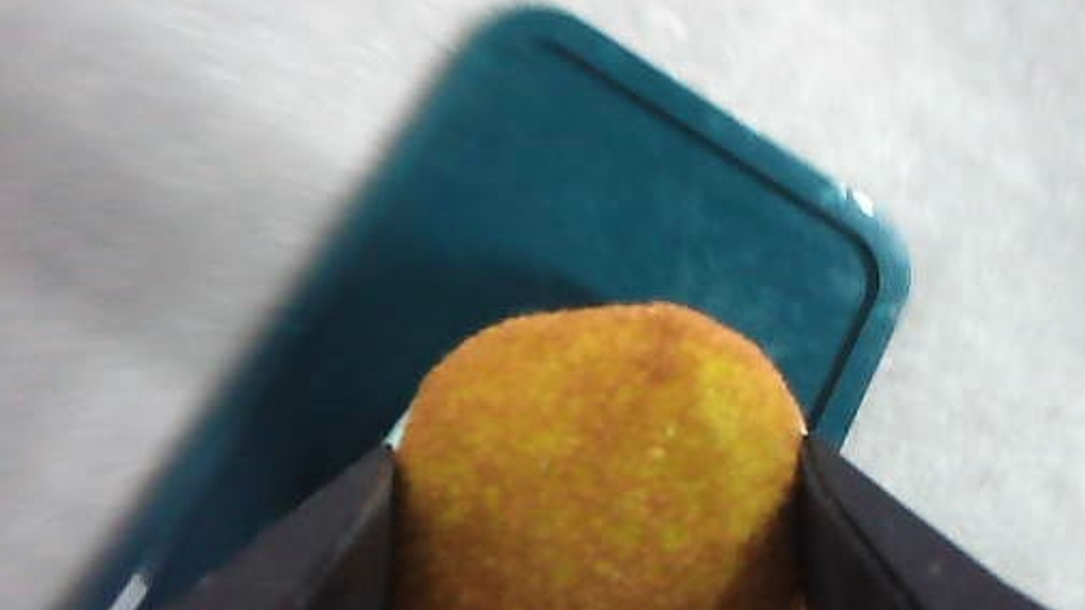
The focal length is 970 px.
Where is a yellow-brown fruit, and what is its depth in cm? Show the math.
Location: (598, 516)
Opposite edges: (400, 526), (789, 526)
Size in pixels = 789 - 400 = 389 px
Actual size ≈ 4.4 cm
Distance = focal length × actual size / size in pixels = 970 × 4.4 / 389 = 11.0 cm
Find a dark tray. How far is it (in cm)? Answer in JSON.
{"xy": [606, 192], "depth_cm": 31.1}
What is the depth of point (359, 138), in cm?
29.9
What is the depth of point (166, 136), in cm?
28.6
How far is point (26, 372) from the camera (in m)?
0.26
